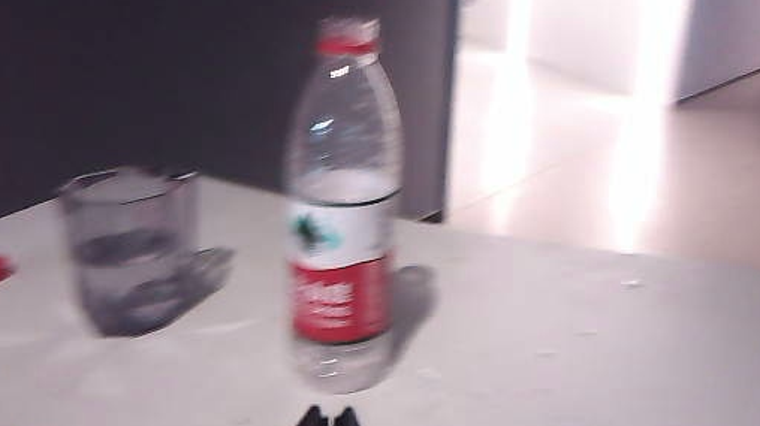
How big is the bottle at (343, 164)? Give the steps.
Real size ≈ 23.0 cm
Opposite edges: (343, 18), (343, 392)
Size in pixels = 392 - 18 = 374 px
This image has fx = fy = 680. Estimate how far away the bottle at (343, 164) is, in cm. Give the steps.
Distance from the camera = focal length * real size / size in pixels = 680 * 23.0 / 374 = 41.8 cm
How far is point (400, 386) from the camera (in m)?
0.44
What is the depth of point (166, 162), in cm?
162.6
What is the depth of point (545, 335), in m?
0.51
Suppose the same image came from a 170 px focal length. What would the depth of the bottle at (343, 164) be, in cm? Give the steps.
Distance from the camera = focal length * real size / size in pixels = 170 * 23.0 / 374 = 10.5 cm
